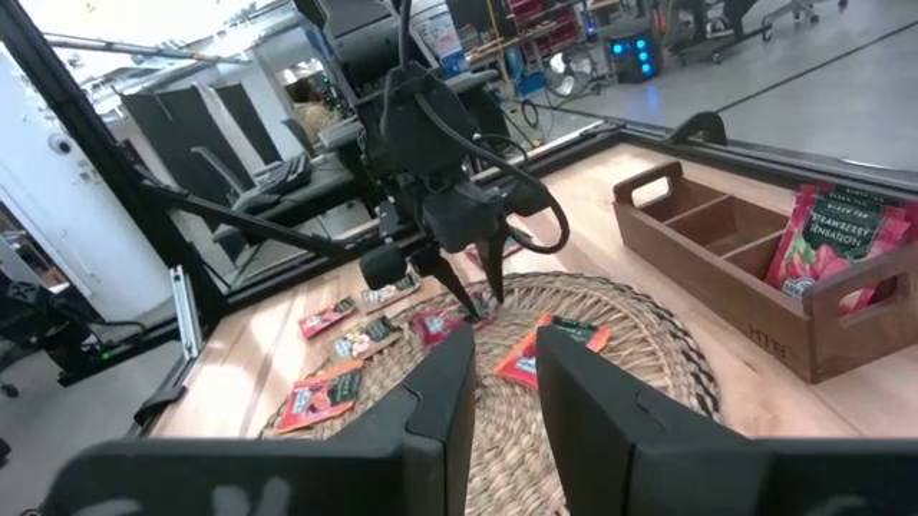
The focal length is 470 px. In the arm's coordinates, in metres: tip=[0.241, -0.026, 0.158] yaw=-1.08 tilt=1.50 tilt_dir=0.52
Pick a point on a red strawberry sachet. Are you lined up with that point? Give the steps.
Red strawberry sachet: pixel (846, 228)
Spot straight below the gripper: below the picture
Offset right in the picture ≈ 0.195 m
Offset up in the picture ≈ 0.167 m
Picture right, in the arm's axes = (cos(yaw), sin(yaw)) = (cos(-1.08), sin(-1.08)) = (0.471, -0.882)
Picture up, in the arm's axes = (-sin(yaw), cos(yaw)) = (0.882, 0.471)
Move = offset right * picture right + offset up * picture up = 0.195 * (0.471, -0.882) + 0.167 * (0.882, 0.471) = (0.239, -0.093) m
Goal = tip + move = (0.241, -0.026) + (0.239, -0.093) = (0.480, -0.119) m
Distance to move = sqrt(0.239^2 + (-0.093)^2) = 0.256 m
Lined up (within 0.02 m)? 0.256 >= 0.02, so no
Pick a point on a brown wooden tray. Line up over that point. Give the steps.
Brown wooden tray: pixel (690, 221)
Spot straight below the gripper: below the picture
Offset right in the picture ≈ 0.147 m
Offset up in the picture ≈ 0.277 m
Picture right, in the arm's axes = (cos(yaw), sin(yaw)) = (cos(-1.08), sin(-1.08)) = (0.471, -0.882)
Picture up, in the arm's axes = (-sin(yaw), cos(yaw)) = (0.882, 0.471)
Move = offset right * picture right + offset up * picture up = 0.147 * (0.471, -0.882) + 0.277 * (0.882, 0.471) = (0.314, 0.001) m
Goal = tip + move = (0.241, -0.026) + (0.314, 0.001) = (0.555, -0.025) m
Distance to move = sqrt(0.314^2 + 0.001^2) = 0.314 m
Already lined up (within 0.02 m)? 0.314 >= 0.02, so no
